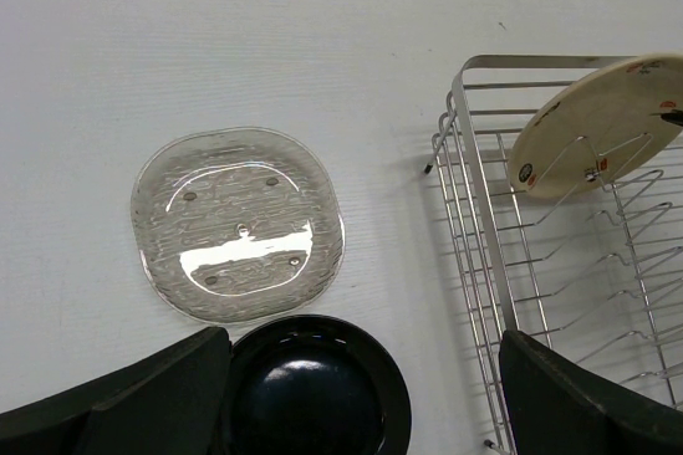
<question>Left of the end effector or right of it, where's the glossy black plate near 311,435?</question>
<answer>Relative to my fingers, the glossy black plate near 311,435 is on my left.</answer>
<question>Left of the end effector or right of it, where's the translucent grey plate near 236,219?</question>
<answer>Relative to my fingers, the translucent grey plate near 236,219 is on my left.</answer>
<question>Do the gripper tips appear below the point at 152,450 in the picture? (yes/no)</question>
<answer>No.</answer>
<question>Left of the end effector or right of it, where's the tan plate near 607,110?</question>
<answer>Relative to my fingers, the tan plate near 607,110 is on my right.</answer>
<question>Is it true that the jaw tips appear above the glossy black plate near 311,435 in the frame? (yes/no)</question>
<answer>Yes.</answer>
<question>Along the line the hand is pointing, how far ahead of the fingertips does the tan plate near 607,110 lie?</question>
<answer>To be level with the tan plate near 607,110, the gripper must still advance 25.8 centimetres.</answer>
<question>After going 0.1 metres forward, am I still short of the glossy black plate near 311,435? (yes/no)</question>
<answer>No.</answer>
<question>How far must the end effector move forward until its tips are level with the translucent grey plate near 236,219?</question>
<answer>Only counting the approach direction, the translucent grey plate near 236,219 is forward of the fingertip plane by 19.2 centimetres.</answer>
